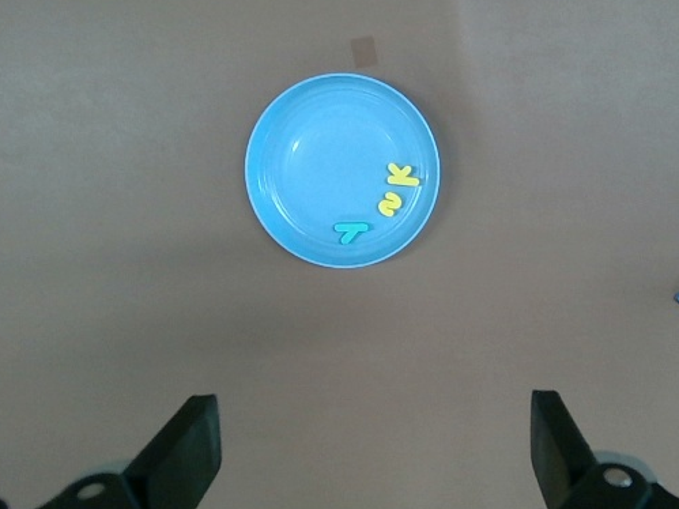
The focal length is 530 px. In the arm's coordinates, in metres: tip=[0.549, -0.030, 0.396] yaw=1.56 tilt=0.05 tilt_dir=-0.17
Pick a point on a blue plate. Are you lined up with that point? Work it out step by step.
Blue plate: at (335, 193)
Spot straight below the gripper: (404, 211)
Offset right in the picture: about -0.072 m
Offset up in the picture: about 0.019 m
Picture right, in the arm's axes = (cos(yaw), sin(yaw)) = (cos(1.56), sin(1.56)) = (0.011, 1.000)
Picture up, in the arm's axes = (-sin(yaw), cos(yaw)) = (-1.000, 0.011)
Move = offset right * picture right + offset up * picture up = -0.072 * (0.011, 1.000) + 0.019 * (-1.000, 0.011) = (-0.020, -0.072) m
Target = tip + move = (0.549, -0.030) + (-0.020, -0.072) = (0.529, -0.102) m
Length of the move = sqrt((-0.020)^2 + (-0.072)^2) = 0.075 m
Lined up (within 0.02 m)? 0.075 >= 0.02, so no
